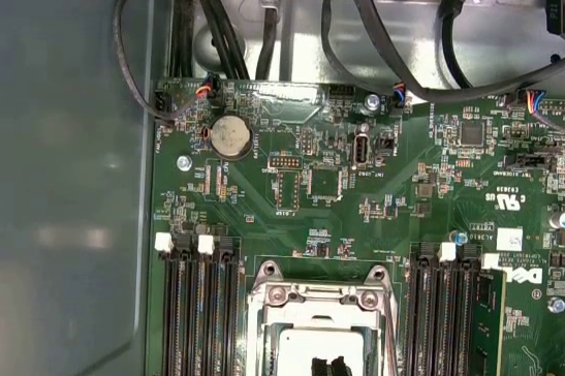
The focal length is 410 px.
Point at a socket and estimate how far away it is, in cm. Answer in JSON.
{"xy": [321, 294], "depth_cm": 20.8}
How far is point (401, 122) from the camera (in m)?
0.211
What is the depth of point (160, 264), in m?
0.210
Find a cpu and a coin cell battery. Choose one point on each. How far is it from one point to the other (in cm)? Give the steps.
Cpu: at (301, 357), depth ≈ 20.5 cm
Coin cell battery: at (229, 136), depth ≈ 20.5 cm
Gap across the image ≈ 11.6 cm
Depth gap = 20.5 - 20.5 = 0.0 cm
Total distance = √(gap across the image² + depth gap²) = √(11.6² + 0.0²) = 11.6 cm
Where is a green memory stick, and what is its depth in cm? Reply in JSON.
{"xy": [487, 344], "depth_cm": 19.1}
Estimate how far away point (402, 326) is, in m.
0.211
